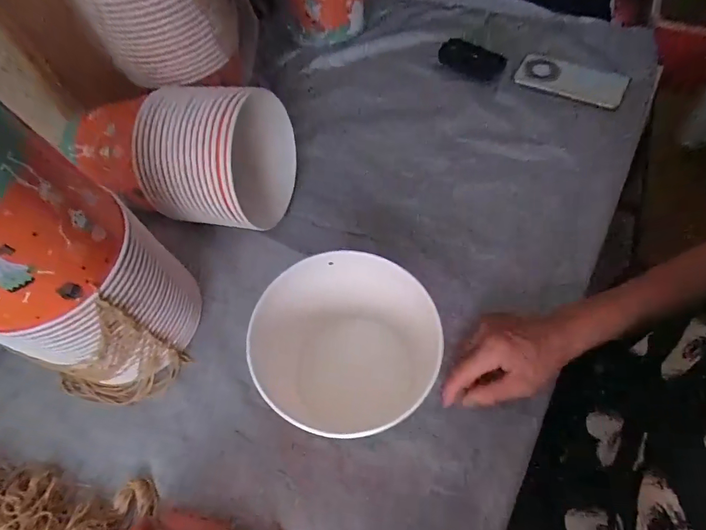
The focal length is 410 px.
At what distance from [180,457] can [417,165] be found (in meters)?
0.479

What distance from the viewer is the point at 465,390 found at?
414mm

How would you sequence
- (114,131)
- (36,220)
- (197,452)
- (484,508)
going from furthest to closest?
(114,131) → (197,452) → (484,508) → (36,220)

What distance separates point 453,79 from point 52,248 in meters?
0.617

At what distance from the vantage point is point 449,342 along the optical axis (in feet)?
1.551

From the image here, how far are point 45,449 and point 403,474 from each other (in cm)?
39.3

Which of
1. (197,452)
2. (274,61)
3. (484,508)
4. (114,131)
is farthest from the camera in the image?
(274,61)

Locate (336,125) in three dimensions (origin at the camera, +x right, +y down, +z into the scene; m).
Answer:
(-0.025, -0.219, 0.640)

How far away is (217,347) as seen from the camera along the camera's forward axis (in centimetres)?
49.5

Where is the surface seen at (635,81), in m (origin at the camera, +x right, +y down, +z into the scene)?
(0.471, -0.306, 0.680)

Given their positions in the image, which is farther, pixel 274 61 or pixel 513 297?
pixel 274 61

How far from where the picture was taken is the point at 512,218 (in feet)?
1.840

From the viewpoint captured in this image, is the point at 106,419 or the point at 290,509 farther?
the point at 106,419

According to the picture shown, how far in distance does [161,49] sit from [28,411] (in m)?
0.447

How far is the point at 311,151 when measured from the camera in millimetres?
622

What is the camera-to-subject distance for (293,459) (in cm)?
42.3

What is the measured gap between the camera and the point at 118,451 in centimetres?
44.2

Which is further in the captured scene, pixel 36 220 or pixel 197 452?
pixel 197 452

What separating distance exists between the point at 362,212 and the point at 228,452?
1.097 feet

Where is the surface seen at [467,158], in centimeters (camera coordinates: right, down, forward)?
(16.9, -15.7, 60.3)

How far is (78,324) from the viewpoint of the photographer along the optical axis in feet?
1.163

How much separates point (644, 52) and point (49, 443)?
1.029 metres

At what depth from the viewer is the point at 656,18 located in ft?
4.396
